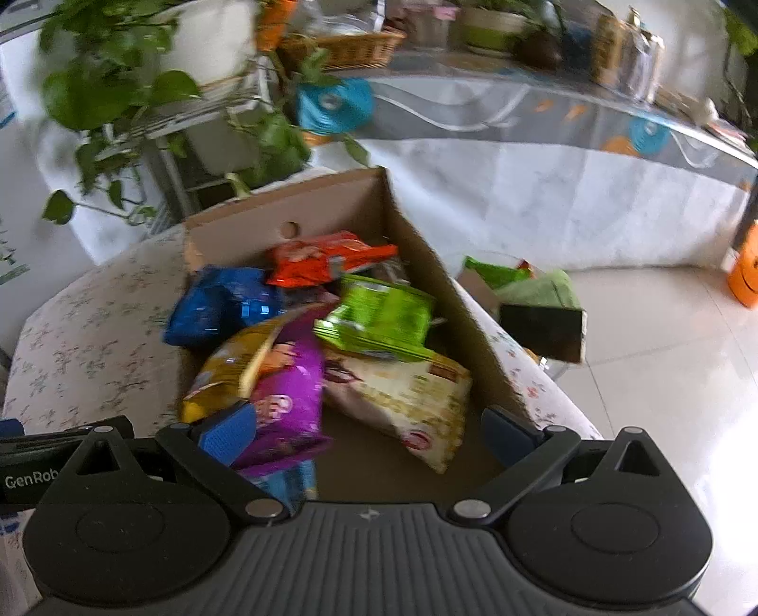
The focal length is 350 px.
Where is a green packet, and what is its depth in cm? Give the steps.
Position in the image: (379, 318)
Opposite edges: (331, 311), (430, 326)
Apparent size = sqrt((430 - 331)^2 + (326 - 311)^2) = 100 px
Physical size: about 6.2 cm
Depth = focal length * physical size / apparent size = 350 * 6.2 / 100 = 21.7 cm
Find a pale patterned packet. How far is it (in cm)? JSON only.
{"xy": [403, 403], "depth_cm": 20.2}
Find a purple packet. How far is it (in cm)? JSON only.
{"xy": [289, 403], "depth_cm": 17.3}
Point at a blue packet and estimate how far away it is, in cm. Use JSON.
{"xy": [218, 303], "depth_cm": 22.0}
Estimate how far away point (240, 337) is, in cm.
20.8
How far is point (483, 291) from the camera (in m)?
0.504
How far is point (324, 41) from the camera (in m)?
0.379
